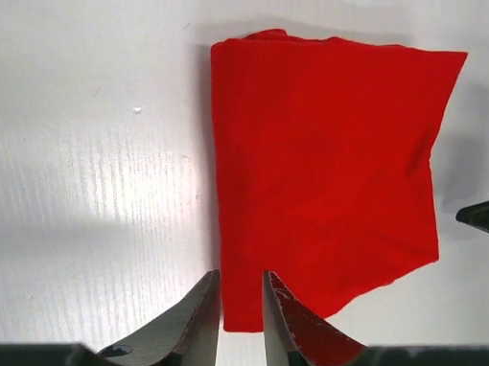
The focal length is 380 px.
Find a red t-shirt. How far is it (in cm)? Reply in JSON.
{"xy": [324, 164], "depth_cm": 22.7}
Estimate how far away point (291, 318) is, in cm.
9.5
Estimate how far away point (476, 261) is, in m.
0.42
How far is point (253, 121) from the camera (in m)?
0.21
